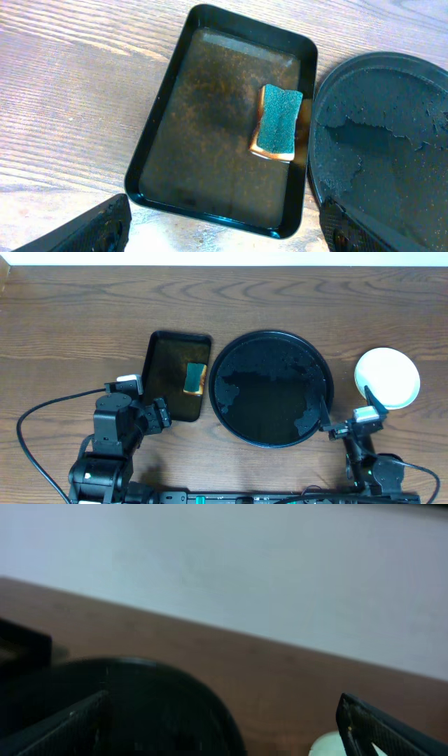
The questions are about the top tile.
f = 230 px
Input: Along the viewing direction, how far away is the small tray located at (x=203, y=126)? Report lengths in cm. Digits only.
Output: 29.2
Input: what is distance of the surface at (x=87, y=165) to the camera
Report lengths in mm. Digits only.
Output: 255
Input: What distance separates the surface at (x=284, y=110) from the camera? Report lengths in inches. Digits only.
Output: 11.5
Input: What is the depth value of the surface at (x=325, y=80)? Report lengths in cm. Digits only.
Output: 33.2
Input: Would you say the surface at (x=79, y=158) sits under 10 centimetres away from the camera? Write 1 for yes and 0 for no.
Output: 0
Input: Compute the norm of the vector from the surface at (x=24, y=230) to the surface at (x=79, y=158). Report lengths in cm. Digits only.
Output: 8.2
